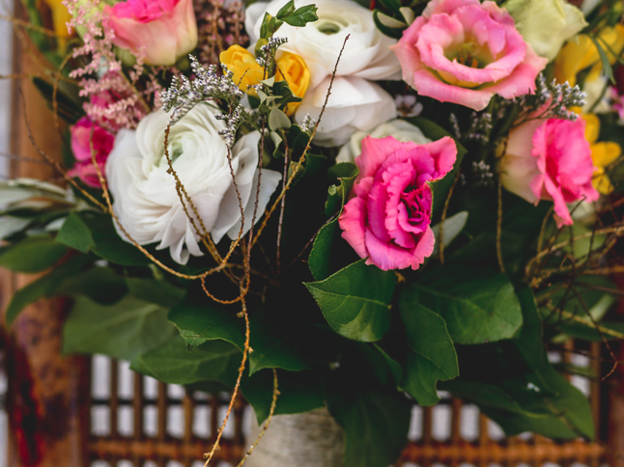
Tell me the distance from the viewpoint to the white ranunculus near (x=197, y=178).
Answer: 39.5 centimetres
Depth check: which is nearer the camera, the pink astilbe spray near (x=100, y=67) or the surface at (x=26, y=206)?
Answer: the pink astilbe spray near (x=100, y=67)
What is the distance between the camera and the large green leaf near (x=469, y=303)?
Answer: 42.1 centimetres
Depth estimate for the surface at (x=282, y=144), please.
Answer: 41.9 centimetres
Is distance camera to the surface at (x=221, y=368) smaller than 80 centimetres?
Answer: yep
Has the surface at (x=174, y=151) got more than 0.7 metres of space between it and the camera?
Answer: nope
